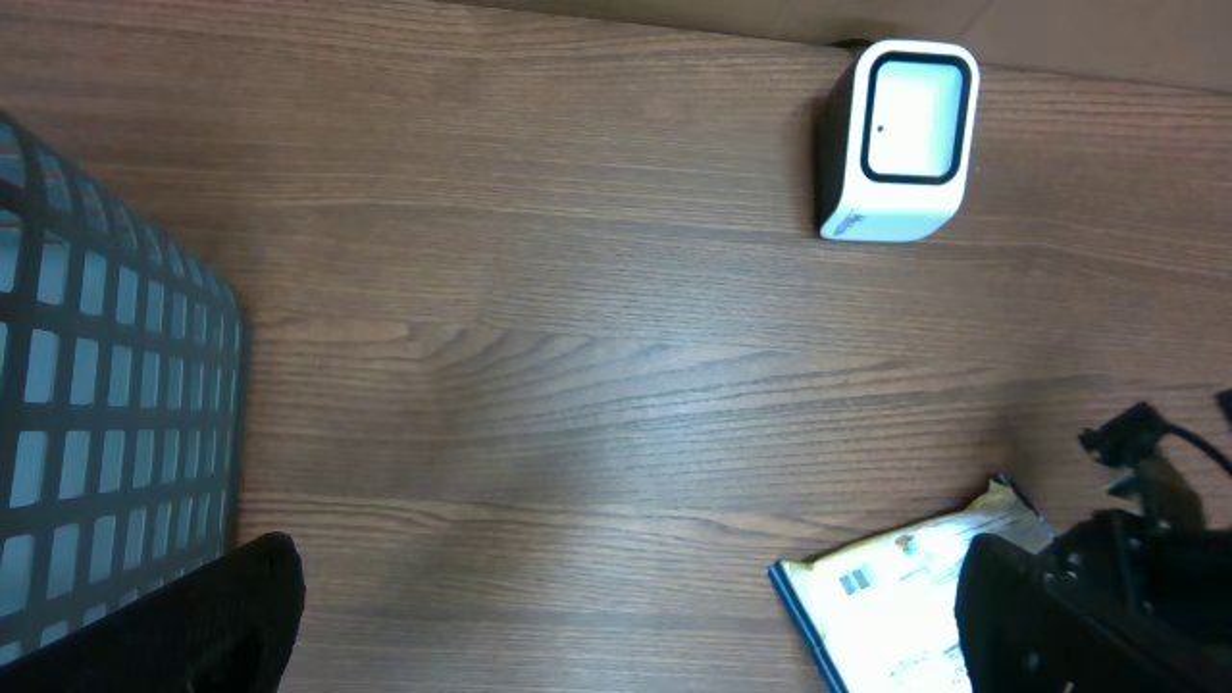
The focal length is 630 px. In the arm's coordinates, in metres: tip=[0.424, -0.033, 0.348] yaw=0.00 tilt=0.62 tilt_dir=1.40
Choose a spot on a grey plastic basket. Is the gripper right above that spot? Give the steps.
Grey plastic basket: at (122, 316)
Where the gripper would land: (555, 470)
Offset right in the picture ≈ -0.194 m
Offset up in the picture ≈ 0.070 m
Picture right, in the arm's axes = (cos(yaw), sin(yaw)) = (cos(0.00), sin(0.00)) = (1.000, 0.000)
Picture up, in the arm's axes = (-sin(yaw), cos(yaw)) = (0.000, 1.000)
Move = offset right · picture right + offset up · picture up = -0.194 · (1.000, 0.000) + 0.070 · (0.000, 1.000) = (-0.194, 0.070) m
Target = tip + move = (0.424, -0.033) + (-0.194, 0.070) = (0.230, 0.037) m
Distance to move = √((-0.194)² + 0.070²) = 0.206 m
Lined up (within 0.02 m)? 0.206 ≥ 0.02, so no
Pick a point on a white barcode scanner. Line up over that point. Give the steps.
White barcode scanner: at (896, 122)
Where the gripper would land: (555, 470)
Offset right in the picture ≈ 0.218 m
Offset up in the picture ≈ 0.234 m
Picture right, in the arm's axes = (cos(yaw), sin(yaw)) = (cos(0.00), sin(0.00)) = (1.000, 0.000)
Picture up, in the arm's axes = (-sin(yaw), cos(yaw)) = (0.000, 1.000)
Move = offset right · picture right + offset up · picture up = 0.218 · (1.000, 0.000) + 0.234 · (0.000, 1.000) = (0.218, 0.234) m
Target = tip + move = (0.424, -0.033) + (0.218, 0.234) = (0.642, 0.201) m
Distance to move = √(0.218² + 0.234²) = 0.320 m
Lined up to begin with (within 0.02 m)? 0.320 ≥ 0.02, so no
